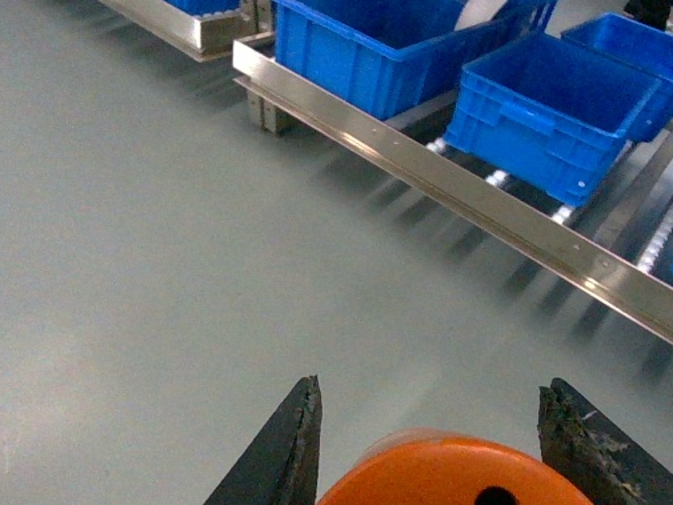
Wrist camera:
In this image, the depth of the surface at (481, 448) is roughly 0.07 m.
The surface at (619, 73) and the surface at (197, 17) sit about 1.05 m from each other.
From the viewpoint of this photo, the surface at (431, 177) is 1.10 m away.
